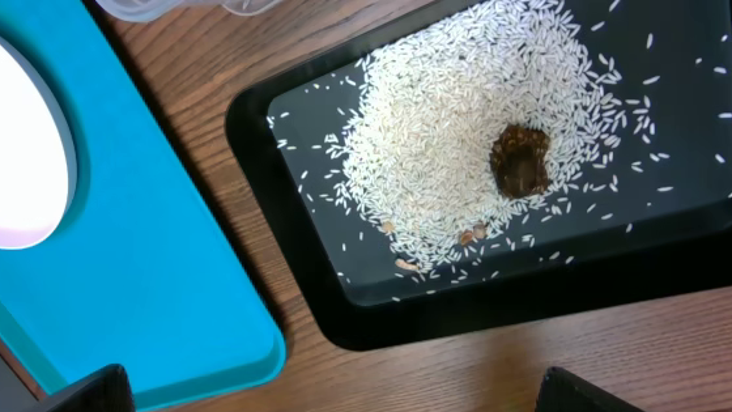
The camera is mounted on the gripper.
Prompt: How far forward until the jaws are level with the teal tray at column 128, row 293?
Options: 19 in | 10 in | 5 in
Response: 10 in

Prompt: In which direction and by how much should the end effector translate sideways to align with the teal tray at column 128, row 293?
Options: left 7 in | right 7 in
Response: left 7 in

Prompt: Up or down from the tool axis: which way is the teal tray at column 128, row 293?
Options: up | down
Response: down

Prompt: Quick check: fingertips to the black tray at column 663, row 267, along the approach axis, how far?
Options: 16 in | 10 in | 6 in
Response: 6 in

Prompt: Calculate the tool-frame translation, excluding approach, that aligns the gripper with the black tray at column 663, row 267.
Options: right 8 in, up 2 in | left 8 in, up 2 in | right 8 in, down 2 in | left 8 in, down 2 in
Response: right 8 in, down 2 in

